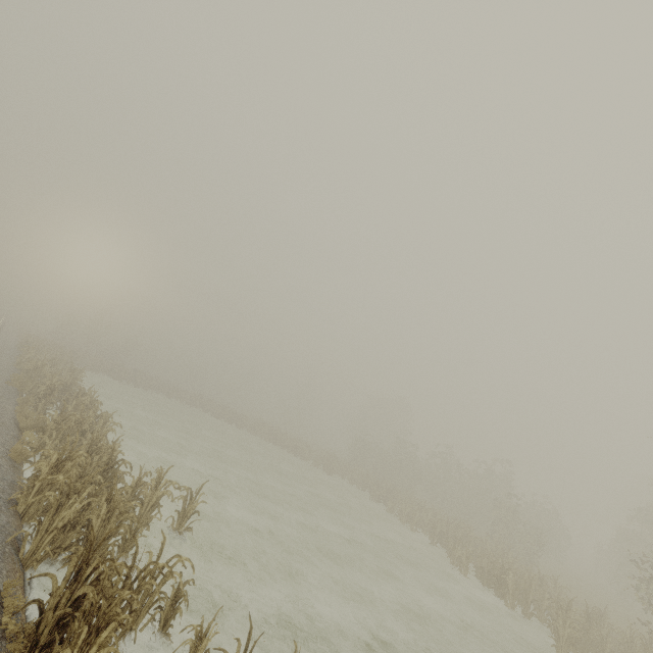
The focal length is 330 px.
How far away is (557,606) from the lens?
40.8 feet

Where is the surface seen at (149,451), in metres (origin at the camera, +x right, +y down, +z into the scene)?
(-9.29, 6.56, 17.14)

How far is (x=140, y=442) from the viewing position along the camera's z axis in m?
18.1

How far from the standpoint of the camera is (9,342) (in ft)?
89.5

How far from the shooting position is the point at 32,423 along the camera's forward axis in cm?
1108

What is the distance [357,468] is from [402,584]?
20.4 meters

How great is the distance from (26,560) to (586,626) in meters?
17.8

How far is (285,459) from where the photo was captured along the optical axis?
33531 millimetres

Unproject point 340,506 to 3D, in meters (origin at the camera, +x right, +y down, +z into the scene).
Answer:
(0.96, 12.57, 22.80)

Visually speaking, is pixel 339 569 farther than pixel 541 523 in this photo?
No

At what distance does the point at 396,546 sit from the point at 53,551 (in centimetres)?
1753

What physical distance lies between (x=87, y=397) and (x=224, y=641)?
41.1 ft

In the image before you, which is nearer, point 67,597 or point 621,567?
point 67,597

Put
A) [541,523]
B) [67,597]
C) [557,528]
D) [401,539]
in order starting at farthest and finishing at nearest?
[557,528]
[541,523]
[401,539]
[67,597]

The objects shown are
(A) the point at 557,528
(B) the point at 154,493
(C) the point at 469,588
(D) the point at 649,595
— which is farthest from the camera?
(A) the point at 557,528

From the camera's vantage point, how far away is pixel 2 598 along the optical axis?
4309 millimetres

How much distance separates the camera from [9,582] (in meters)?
4.66

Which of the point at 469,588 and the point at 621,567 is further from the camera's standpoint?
the point at 621,567

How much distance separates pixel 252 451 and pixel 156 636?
2642cm

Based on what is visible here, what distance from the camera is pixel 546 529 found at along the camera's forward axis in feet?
100
